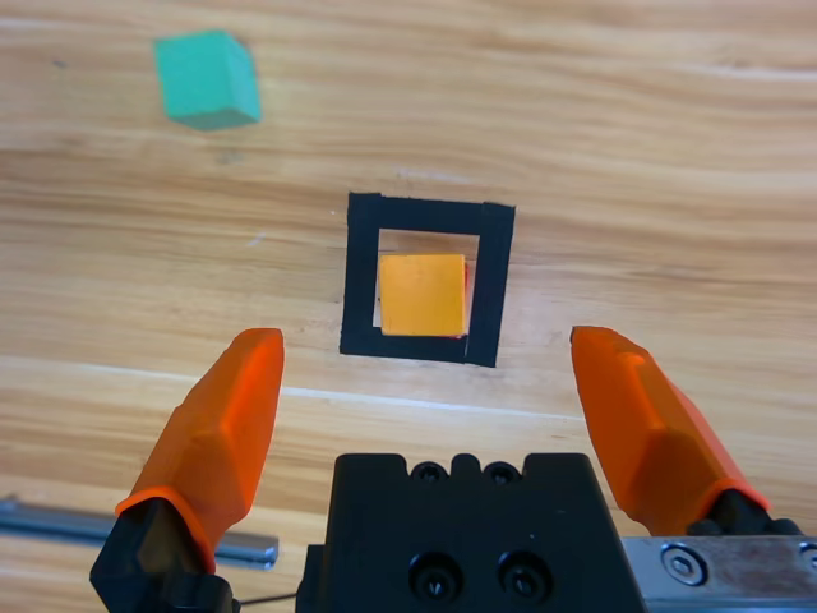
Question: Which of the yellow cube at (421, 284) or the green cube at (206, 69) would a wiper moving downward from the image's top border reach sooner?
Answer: the green cube

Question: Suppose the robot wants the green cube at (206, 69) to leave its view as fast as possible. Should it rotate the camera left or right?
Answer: right

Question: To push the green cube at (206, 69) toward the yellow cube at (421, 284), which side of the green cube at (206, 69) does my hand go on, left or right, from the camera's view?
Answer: left

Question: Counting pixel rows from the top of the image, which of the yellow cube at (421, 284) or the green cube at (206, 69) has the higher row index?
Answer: the yellow cube

